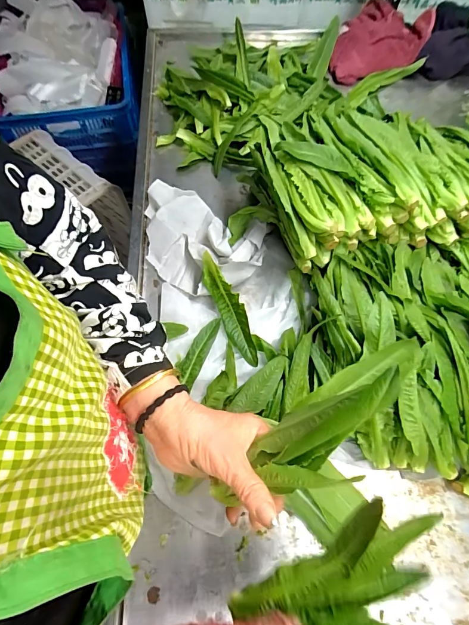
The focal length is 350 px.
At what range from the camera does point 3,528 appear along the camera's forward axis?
172 millimetres

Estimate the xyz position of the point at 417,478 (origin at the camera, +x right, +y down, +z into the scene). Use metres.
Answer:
(0.230, 0.209, 0.425)

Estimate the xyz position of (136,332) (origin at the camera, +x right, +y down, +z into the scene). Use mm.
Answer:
(-86, 18, 309)

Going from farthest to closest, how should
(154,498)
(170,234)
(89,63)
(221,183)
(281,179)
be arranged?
(89,63) → (221,183) → (170,234) → (281,179) → (154,498)

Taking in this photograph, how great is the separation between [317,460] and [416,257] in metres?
0.367

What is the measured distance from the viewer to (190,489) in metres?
0.401

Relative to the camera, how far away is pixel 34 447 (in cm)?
18.7

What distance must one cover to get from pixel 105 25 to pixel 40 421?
1.414 meters

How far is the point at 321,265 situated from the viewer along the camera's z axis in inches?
19.61

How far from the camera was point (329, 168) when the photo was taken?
0.480 m

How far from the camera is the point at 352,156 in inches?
19.51

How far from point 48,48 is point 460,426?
1529 mm

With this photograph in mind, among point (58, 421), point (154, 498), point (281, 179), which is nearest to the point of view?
point (58, 421)

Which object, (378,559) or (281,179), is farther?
(281,179)

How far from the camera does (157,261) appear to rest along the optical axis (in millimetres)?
560

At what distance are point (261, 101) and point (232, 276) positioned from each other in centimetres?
35.6

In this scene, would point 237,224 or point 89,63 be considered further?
point 89,63

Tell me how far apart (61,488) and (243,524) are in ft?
0.878

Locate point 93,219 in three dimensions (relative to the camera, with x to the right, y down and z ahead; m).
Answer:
(-0.139, -0.091, 0.351)

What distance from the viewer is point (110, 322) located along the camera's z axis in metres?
0.302

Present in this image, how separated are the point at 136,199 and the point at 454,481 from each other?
0.601 meters

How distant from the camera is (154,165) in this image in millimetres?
658

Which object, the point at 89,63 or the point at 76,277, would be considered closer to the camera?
the point at 76,277
